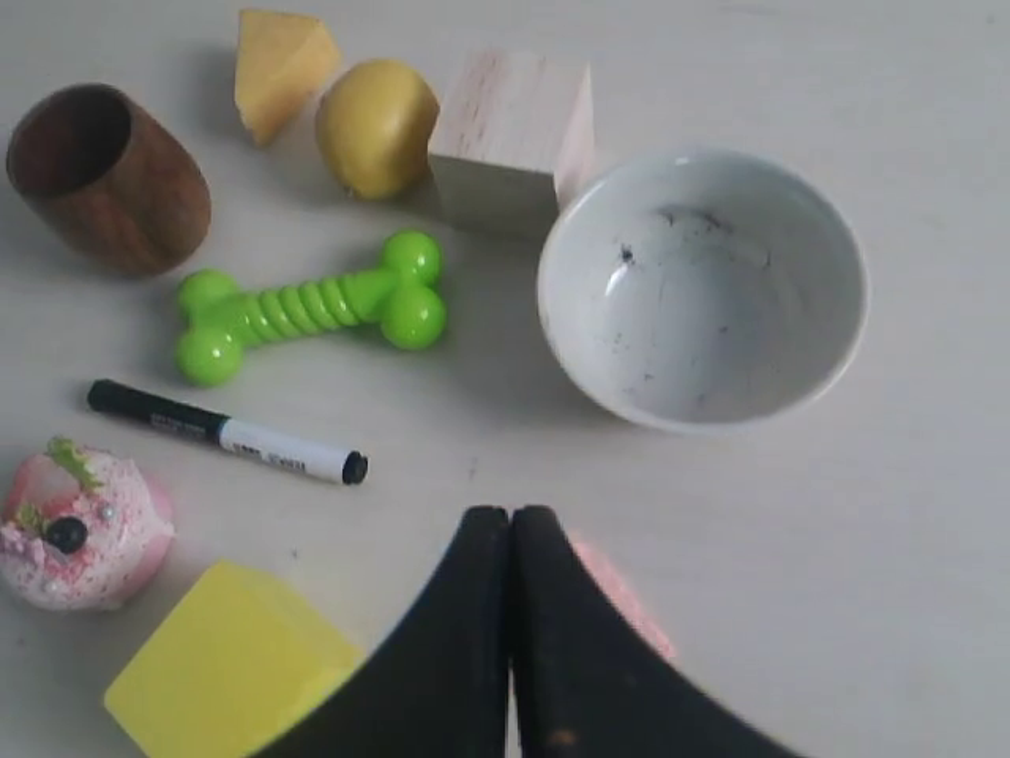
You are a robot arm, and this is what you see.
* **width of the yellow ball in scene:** 64 millimetres.
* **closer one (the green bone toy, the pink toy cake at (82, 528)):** The pink toy cake.
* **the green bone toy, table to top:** 27 millimetres.
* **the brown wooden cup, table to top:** 75 millimetres.
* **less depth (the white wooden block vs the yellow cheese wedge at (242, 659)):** The yellow cheese wedge.
